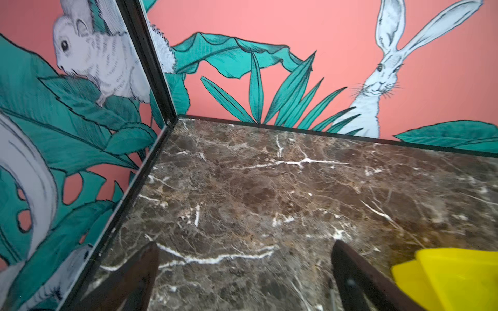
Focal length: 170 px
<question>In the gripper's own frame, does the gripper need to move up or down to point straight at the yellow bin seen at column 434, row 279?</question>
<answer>It's down in the gripper's frame.</answer>
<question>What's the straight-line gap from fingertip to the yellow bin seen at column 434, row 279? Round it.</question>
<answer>Something like 0.28 metres.</answer>
